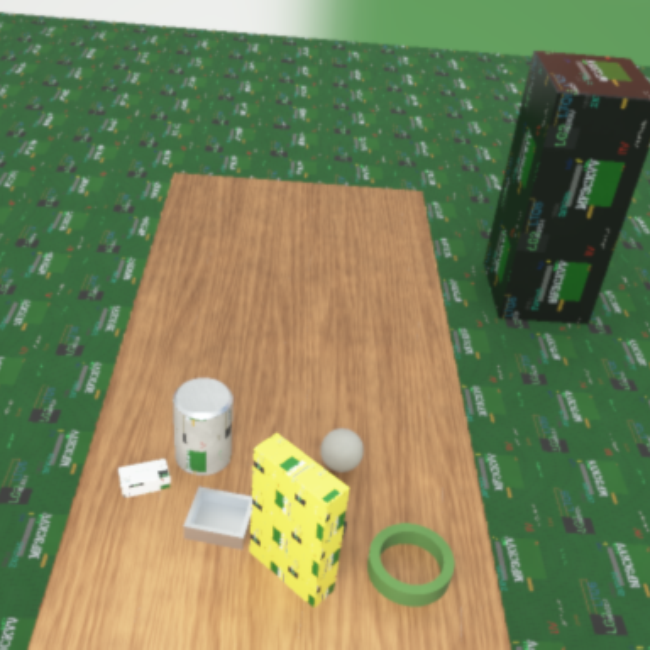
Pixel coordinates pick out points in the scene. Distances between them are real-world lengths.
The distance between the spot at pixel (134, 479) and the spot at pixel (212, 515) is 10.8 centimetres.
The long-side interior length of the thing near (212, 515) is 6.1 centimetres.
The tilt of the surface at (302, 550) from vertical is 0 deg.
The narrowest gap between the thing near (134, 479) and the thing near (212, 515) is 4.1 centimetres.
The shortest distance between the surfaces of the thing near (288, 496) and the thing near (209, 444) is 12.0 centimetres.
